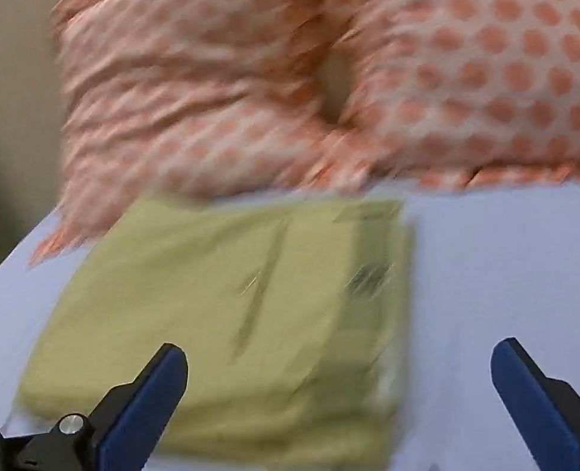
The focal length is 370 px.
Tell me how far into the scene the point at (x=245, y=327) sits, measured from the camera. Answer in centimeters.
approx. 23.8 centimeters
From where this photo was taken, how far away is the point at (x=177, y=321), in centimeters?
approx. 26.0 centimeters
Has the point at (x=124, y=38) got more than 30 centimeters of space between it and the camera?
yes
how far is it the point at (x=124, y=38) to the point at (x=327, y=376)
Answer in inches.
approx. 20.5 inches
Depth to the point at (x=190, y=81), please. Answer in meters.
approx. 0.456 meters
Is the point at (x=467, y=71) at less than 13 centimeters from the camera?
no
